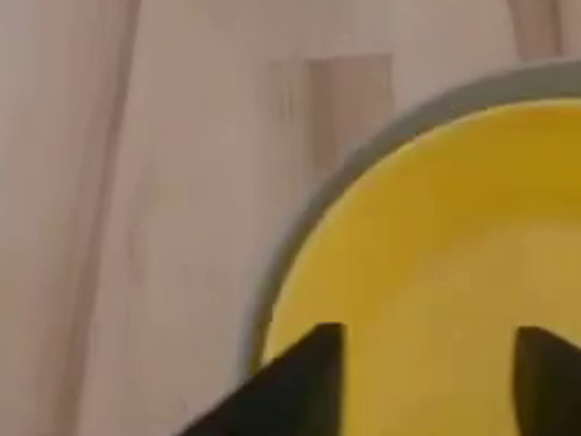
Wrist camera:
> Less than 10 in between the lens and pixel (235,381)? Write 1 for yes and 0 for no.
1
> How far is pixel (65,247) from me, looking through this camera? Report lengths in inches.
It's roughly 9.4 in from the lens.
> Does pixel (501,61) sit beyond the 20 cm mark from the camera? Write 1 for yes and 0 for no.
1
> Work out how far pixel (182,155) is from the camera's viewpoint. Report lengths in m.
Depth: 0.248 m.
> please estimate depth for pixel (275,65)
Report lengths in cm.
I'd say 26.0 cm.
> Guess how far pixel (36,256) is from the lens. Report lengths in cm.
I'd say 23.9 cm.
